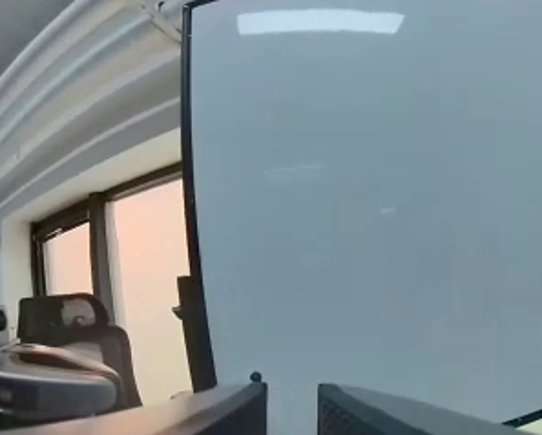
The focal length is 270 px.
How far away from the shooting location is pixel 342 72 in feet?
1.45

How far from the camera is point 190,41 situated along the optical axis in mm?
516

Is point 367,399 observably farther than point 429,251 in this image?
No

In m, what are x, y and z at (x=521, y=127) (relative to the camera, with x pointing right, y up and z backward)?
(0.425, 0.172, -0.366)

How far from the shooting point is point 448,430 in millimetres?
54

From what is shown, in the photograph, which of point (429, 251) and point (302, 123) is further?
point (302, 123)

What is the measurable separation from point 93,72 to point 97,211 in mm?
916

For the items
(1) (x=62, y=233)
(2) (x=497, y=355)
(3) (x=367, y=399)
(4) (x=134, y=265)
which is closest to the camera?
(3) (x=367, y=399)

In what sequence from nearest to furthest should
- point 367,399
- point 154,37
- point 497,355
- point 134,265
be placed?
point 367,399 → point 497,355 → point 154,37 → point 134,265

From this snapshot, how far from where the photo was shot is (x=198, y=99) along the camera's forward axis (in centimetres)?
48.3

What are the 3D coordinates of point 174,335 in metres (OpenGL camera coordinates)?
(-0.533, -0.623, -1.371)

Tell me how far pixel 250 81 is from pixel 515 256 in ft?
1.72

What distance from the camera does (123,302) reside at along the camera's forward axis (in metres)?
1.53

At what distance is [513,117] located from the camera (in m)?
0.37

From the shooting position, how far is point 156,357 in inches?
54.73

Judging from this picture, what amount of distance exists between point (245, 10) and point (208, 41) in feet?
0.33

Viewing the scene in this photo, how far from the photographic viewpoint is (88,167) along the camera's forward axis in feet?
4.43

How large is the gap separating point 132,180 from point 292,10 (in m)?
1.41

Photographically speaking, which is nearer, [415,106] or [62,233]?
[415,106]

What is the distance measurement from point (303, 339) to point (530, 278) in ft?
1.23

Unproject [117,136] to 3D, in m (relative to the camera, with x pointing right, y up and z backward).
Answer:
(-0.762, 0.416, -1.293)

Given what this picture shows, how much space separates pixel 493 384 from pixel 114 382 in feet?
1.65

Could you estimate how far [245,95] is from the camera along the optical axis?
46.5 cm
